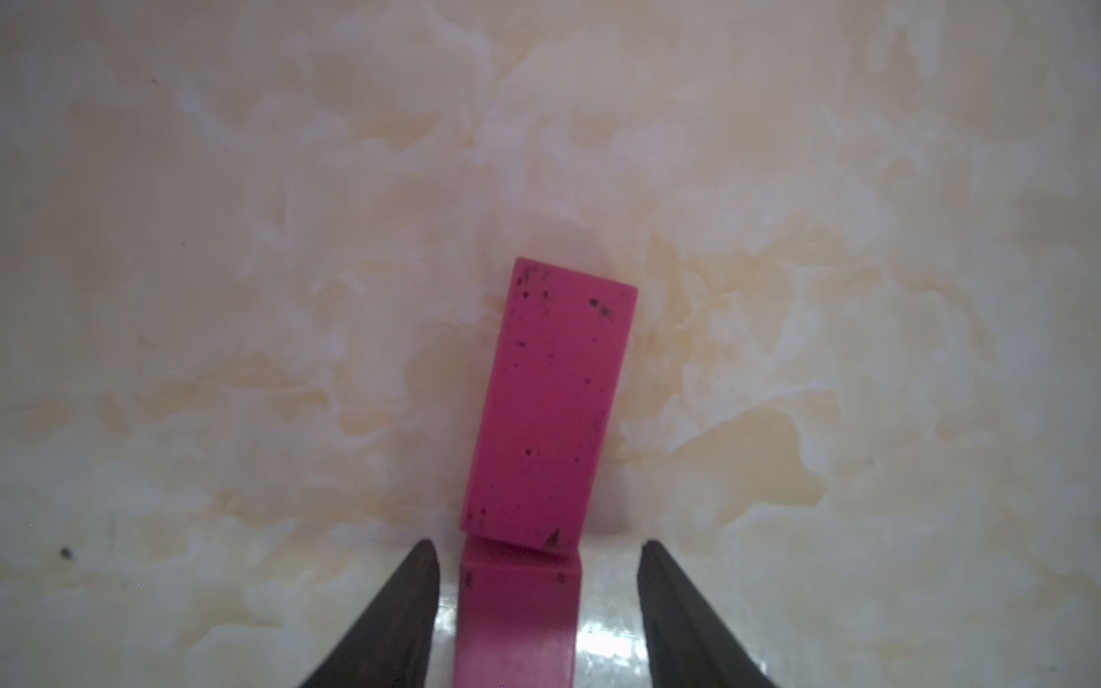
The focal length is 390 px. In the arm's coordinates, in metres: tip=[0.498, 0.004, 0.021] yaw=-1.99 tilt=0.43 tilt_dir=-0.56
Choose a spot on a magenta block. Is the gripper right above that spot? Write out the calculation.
Magenta block: pixel (517, 618)
Going straight down, the gripper lands at: (539, 559)
Offset right in the picture ~ -0.005 m
Offset up in the picture ~ -0.002 m
Picture right, in the arm's axes = (cos(yaw), sin(yaw)) = (cos(-1.99), sin(-1.99)) = (-0.407, -0.913)
Picture up, in the arm's axes = (-sin(yaw), cos(yaw)) = (0.913, -0.407)
Move = offset right * picture right + offset up * picture up = -0.005 * (-0.407, -0.913) + (-0.002) * (0.913, -0.407) = (0.000, 0.005) m
Goal = tip + move = (0.498, 0.004) + (0.000, 0.005) = (0.498, 0.009) m
Distance to move = sqrt(0.000**2 + 0.005**2) = 0.005 m
Lined up (within 0.02 m)? 0.005 < 0.02, so yes
